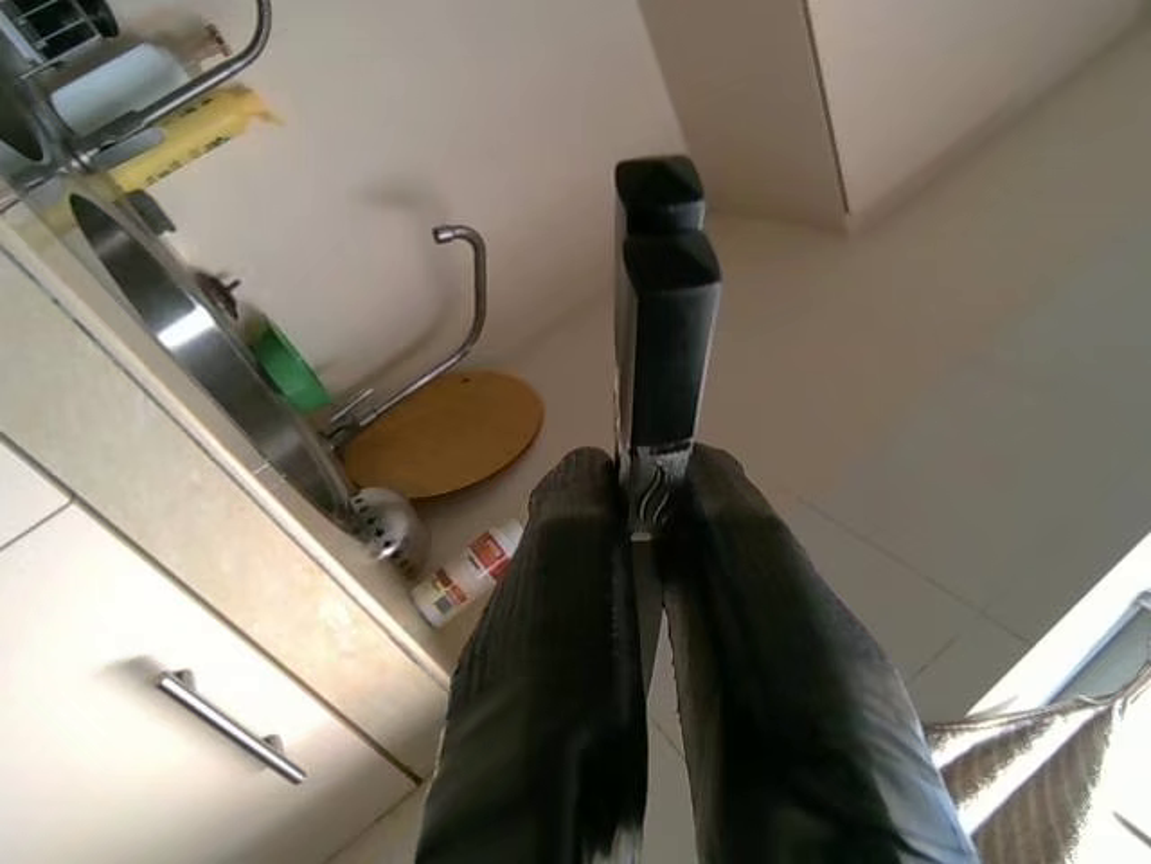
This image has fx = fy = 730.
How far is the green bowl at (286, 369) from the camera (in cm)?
91.7
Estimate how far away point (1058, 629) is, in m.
0.527
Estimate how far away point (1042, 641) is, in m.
0.521
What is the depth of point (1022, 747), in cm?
51.1
